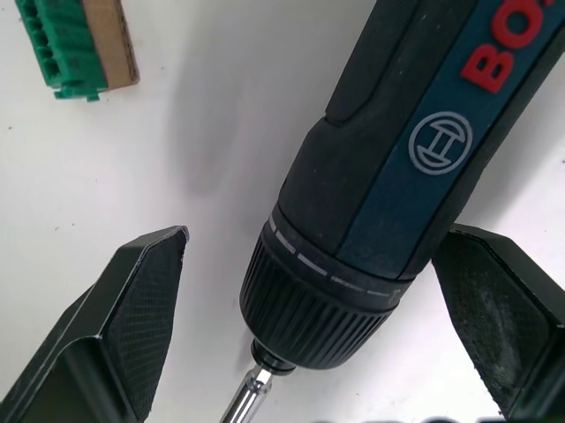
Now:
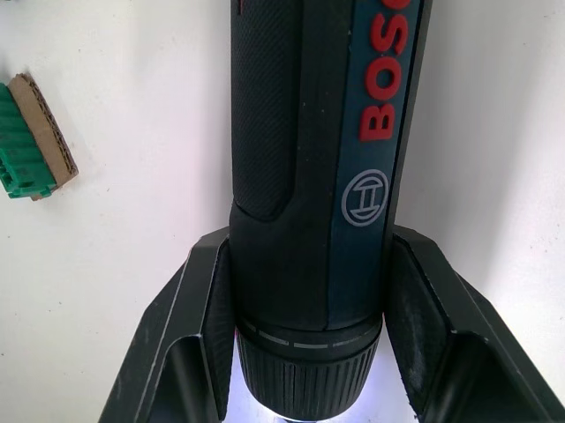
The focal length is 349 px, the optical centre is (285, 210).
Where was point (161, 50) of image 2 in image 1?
out of view
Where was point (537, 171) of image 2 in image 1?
out of view
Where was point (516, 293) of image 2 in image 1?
hidden
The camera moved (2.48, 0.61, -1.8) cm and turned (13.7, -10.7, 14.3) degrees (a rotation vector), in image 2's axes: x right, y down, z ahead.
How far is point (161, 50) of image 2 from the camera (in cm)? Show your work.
In image 1: out of view, so can't triangulate
Depth ≈ 10.6 cm
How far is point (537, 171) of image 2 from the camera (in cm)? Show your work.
In image 1: out of view, so can't triangulate
Depth ≈ 8.8 cm
